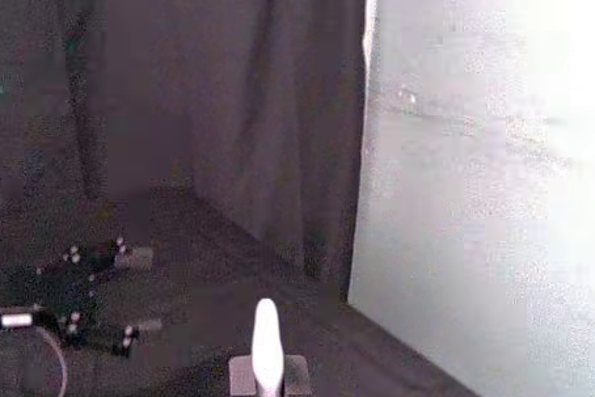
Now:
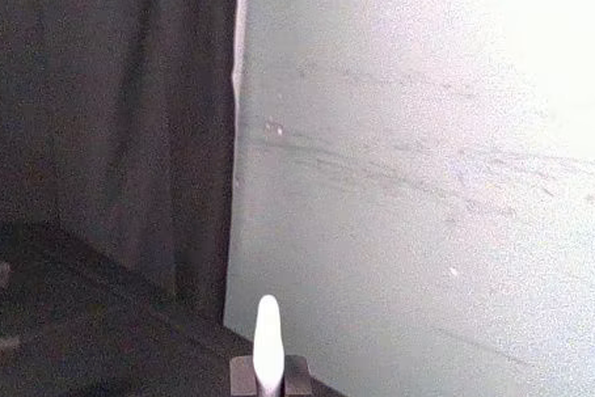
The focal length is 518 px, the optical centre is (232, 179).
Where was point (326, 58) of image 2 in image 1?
[468, 21]
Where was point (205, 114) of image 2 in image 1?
[334, 82]
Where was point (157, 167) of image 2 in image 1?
[286, 135]
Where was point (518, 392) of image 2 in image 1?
out of view
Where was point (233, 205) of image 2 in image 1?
[362, 172]
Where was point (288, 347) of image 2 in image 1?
[416, 318]
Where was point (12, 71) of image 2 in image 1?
[149, 49]
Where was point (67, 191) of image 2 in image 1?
[201, 160]
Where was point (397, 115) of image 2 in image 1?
[550, 86]
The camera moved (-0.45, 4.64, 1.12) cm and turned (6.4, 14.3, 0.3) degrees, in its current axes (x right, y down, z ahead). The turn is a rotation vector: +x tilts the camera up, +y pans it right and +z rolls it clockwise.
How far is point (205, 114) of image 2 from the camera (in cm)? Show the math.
In image 1: (334, 82)
Lens distortion: small
Corrected for the turn = (334, 82) rotated by (-6.4, -14.3, -0.3) degrees = (202, 142)
Parallax in y = 142 - 114 = 28 px
Pixels from centre = 142 - 179 = -37 px
Depth = (focal length * move down - pixels from centre * move ahead) / parallax = (518 * 4.64 - (-37) * 1.12) / 28 = (2403.52 - (-41.44)) / 28 = 2444.96 / 28 = 87.3 cm
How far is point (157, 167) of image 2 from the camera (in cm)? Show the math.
In image 1: (286, 135)
Lens distortion: small
Corrected for the turn = (286, 135) rotated by (-6.4, -14.3, -0.3) degrees = (156, 193)
Parallax in y = 193 - 167 = 26 px
Pixels from centre = 193 - 179 = 14 px
Depth = (focal length * move down - pixels from centre * move ahead) / parallax = (518 * 4.64 - 14 * 1.12) / 26 = (2403.52 - 15.68) / 26 = 2387.84 / 26 = 91.8 cm
